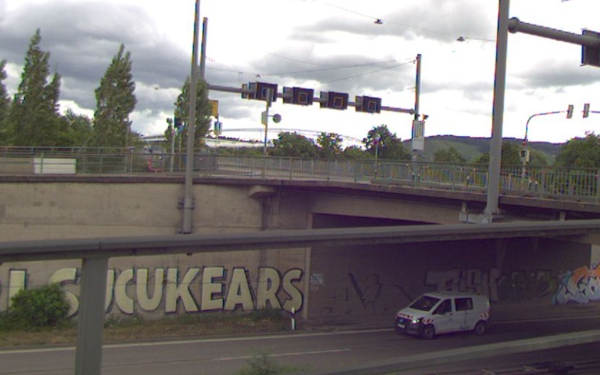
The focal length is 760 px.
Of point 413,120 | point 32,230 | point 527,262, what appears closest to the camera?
point 32,230

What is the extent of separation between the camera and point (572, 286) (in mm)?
48958

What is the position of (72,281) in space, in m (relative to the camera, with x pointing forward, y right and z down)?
(33.32, -9.78, 3.89)

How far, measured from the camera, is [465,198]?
27.5m

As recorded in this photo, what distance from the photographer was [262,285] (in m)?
37.7

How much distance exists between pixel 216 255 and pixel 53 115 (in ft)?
60.8

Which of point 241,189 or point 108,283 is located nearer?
point 108,283

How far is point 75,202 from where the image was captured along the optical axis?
3324 centimetres

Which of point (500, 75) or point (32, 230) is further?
point (32, 230)

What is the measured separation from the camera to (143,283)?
34.8m

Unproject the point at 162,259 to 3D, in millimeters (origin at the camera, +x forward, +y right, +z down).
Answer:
(35197, -6244, 3127)

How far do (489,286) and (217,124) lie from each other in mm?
24784

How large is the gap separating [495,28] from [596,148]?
52373mm

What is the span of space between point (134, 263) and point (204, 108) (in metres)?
15.2

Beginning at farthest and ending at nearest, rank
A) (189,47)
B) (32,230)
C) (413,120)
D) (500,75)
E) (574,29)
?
1. (413,120)
2. (189,47)
3. (32,230)
4. (574,29)
5. (500,75)

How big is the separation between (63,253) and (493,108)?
19.1 metres

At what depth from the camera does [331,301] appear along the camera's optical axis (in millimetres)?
39369

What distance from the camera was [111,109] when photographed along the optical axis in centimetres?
4493

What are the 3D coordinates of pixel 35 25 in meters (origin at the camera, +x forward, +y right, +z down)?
(49.20, -17.02, -10.02)

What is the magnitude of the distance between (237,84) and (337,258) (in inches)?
808

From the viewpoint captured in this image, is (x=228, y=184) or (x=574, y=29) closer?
(x=574, y=29)

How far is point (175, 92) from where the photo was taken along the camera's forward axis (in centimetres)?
4778

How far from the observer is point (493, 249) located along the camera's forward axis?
45085 mm
